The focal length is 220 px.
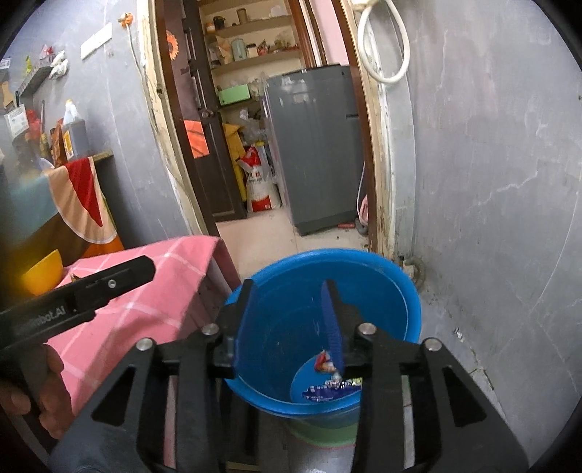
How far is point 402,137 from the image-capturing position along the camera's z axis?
0.637 meters

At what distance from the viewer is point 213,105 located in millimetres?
1257

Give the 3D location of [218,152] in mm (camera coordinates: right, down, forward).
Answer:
(-464, -532, 1406)

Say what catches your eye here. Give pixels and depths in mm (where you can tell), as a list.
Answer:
- yellow bowl [41,270]
- bucket [382,290]: 296 mm

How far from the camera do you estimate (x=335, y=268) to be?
359 millimetres

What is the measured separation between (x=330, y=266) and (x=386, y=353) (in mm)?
302

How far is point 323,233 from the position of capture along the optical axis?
4.053ft

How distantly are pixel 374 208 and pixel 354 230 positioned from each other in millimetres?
341

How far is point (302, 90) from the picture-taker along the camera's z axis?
87.9 cm

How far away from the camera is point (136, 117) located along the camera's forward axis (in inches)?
21.70

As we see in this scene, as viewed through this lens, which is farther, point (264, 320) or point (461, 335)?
point (461, 335)

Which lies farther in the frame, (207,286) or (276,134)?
(276,134)

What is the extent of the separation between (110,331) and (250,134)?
5.274ft

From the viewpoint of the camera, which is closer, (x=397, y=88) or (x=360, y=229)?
(x=397, y=88)

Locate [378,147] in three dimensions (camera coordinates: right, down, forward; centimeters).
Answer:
(31.6, -28.9, 68.7)

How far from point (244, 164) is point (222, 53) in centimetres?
105.8

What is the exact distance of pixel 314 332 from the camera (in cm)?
43.6

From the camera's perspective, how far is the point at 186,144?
71.7 centimetres
